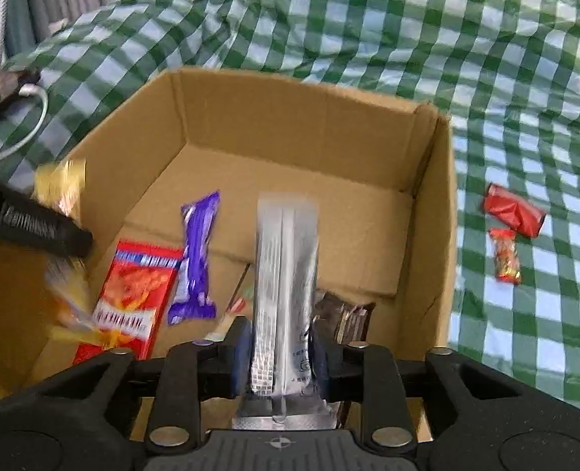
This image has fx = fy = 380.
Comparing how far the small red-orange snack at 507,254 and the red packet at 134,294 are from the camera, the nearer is the red packet.
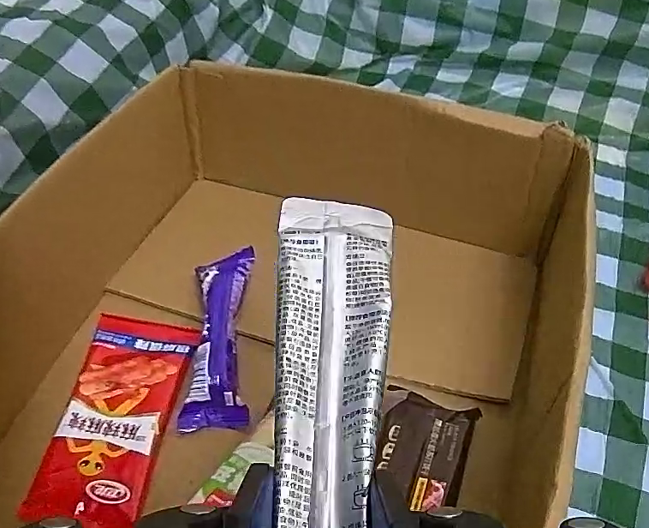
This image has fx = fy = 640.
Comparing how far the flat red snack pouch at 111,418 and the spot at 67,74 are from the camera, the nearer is the flat red snack pouch at 111,418.
